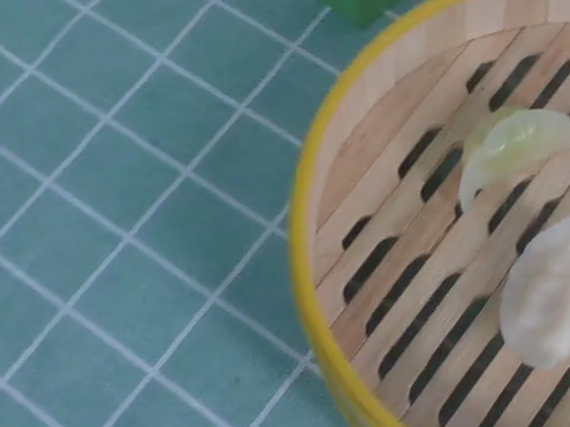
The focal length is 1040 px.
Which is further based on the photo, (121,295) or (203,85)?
(203,85)

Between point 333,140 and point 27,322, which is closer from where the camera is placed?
point 333,140

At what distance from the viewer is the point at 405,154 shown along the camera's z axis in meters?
0.414

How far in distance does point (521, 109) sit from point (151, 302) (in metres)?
0.172

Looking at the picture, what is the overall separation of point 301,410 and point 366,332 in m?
0.046

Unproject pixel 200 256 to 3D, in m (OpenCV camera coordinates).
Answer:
(-0.036, 0.018, 0.449)

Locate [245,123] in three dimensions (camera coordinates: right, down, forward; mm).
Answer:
(-18, -41, 473)

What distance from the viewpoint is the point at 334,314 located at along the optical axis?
1.284ft

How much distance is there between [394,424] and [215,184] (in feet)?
0.536

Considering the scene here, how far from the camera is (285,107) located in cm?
47.3

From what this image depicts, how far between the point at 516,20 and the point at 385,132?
72 millimetres

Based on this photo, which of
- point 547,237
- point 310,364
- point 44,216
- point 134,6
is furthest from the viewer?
point 134,6

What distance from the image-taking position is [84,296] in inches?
17.71

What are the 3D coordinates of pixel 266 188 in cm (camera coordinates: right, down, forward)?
(-0.8, -1.1, 45.8)

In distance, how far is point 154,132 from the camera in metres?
0.479

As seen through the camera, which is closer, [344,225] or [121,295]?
[344,225]

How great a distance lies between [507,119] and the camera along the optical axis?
1.289 ft

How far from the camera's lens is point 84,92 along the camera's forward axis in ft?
1.625

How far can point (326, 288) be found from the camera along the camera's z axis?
39.4 cm

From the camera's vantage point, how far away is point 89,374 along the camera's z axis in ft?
1.425

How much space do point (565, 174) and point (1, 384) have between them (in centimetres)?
24.5

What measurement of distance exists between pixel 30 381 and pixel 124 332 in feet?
0.141

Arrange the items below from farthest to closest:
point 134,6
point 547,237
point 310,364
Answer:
1. point 134,6
2. point 310,364
3. point 547,237
